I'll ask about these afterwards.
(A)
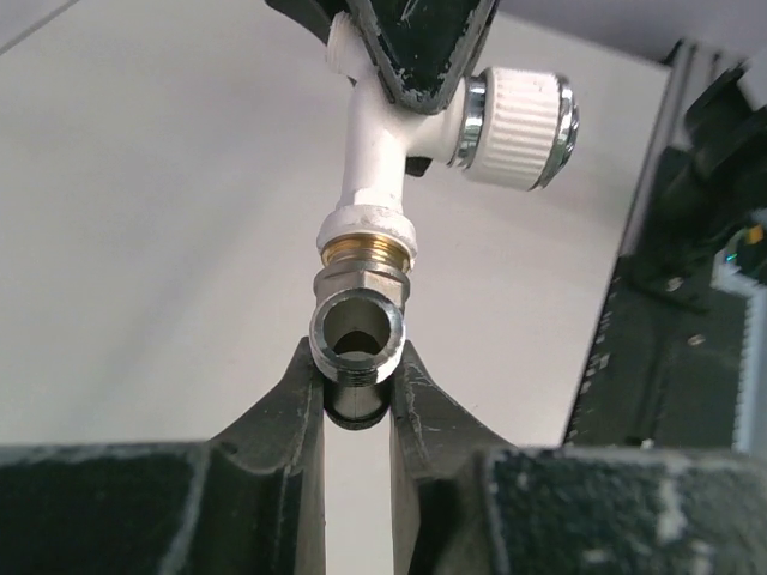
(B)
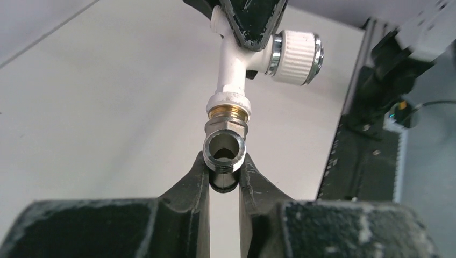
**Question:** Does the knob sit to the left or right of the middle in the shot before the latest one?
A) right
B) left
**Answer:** A

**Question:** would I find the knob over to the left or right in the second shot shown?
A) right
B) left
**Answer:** A

